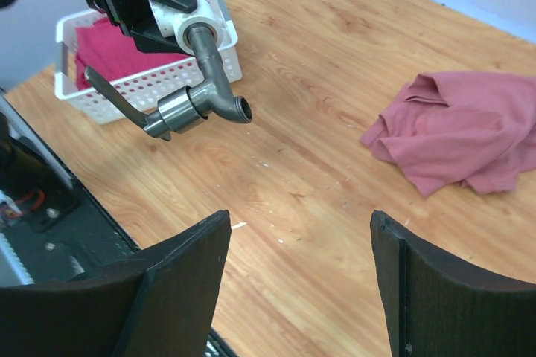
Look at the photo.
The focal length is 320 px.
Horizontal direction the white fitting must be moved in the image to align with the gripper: right.
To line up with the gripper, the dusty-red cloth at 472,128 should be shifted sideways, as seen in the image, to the left.
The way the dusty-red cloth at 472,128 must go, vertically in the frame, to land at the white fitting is up.
